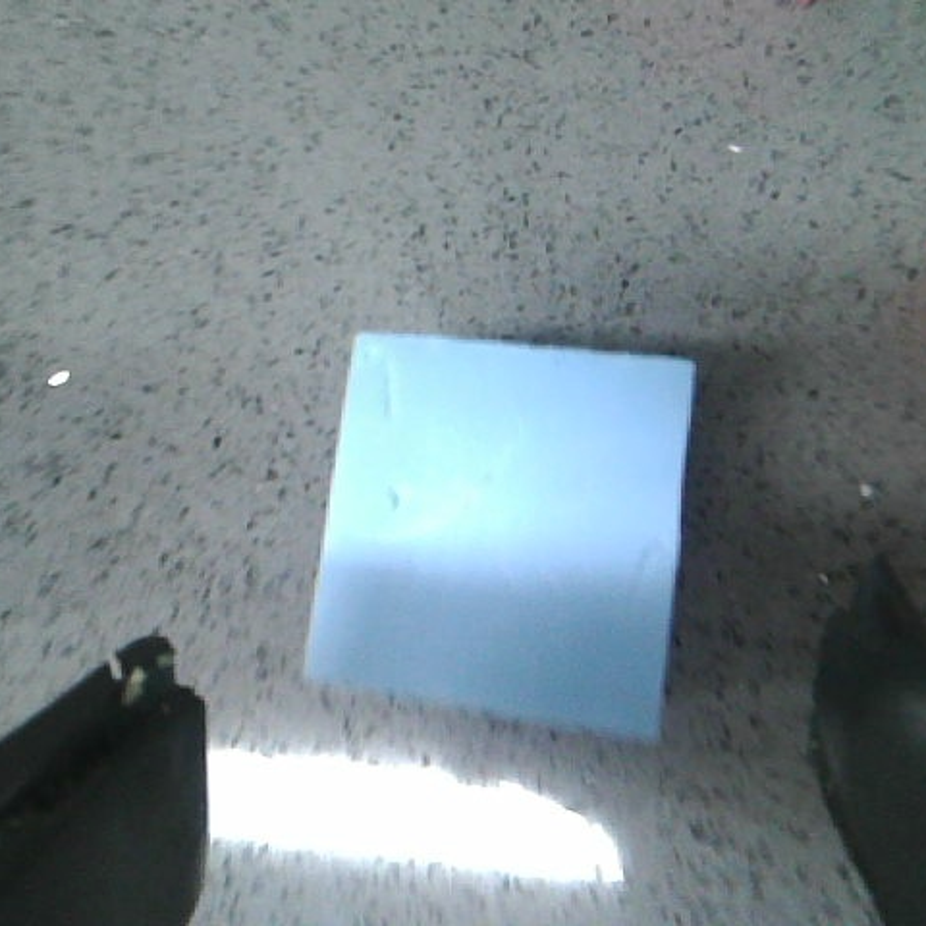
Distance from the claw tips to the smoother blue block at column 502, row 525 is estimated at 4 centimeters.
